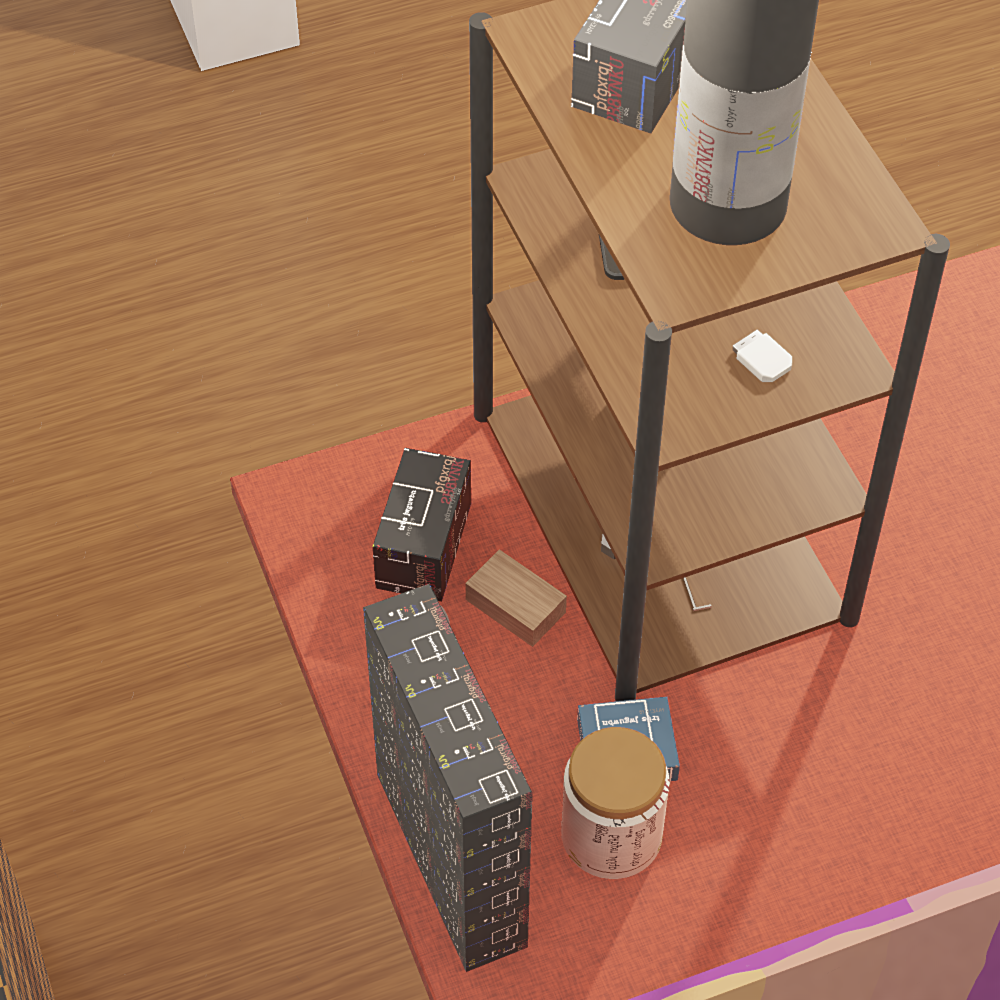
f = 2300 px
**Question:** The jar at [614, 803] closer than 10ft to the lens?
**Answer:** yes

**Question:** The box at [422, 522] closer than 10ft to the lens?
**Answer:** yes

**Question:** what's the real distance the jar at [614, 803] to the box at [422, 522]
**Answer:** ~1.2ft

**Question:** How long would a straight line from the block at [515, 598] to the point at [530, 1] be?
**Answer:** I'd say 6.1ft.

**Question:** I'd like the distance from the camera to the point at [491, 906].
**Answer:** It's about 6.0ft away.

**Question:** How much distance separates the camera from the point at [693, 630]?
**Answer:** Depth: 6.9ft.

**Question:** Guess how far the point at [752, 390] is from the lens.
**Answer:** I'd estimate 6.0ft.

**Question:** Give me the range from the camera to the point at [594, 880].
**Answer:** 6.4ft.

